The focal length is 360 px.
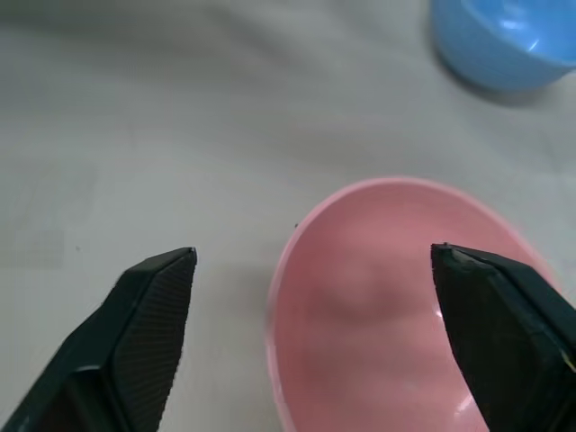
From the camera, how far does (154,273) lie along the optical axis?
76 mm

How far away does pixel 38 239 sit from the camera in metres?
0.174

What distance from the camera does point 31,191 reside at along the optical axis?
18.1cm

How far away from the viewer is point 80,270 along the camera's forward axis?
6.79 inches

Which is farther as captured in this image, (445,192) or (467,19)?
(467,19)

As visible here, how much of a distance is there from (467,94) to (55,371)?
327mm

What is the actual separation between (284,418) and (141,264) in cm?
7.0

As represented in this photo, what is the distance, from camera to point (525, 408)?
0.062 m

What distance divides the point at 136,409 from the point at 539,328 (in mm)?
73

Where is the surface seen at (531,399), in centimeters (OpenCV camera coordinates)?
(4.3, 3.2, 6.1)

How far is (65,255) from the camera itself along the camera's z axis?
0.570ft

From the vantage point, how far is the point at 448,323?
9.2 cm

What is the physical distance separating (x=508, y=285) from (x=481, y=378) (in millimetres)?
22

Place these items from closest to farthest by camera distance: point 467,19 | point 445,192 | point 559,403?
point 559,403, point 445,192, point 467,19

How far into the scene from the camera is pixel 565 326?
0.193ft

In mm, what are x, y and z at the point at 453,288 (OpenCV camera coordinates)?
(42, 18, 87)

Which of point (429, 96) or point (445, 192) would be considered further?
point (429, 96)

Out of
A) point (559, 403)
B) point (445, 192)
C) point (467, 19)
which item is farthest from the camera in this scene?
point (467, 19)

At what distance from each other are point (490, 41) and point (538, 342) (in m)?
0.241

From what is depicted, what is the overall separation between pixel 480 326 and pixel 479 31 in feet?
0.769

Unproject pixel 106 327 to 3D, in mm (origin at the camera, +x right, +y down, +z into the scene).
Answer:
(-31, 20, 62)

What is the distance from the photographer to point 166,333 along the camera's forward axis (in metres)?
0.079
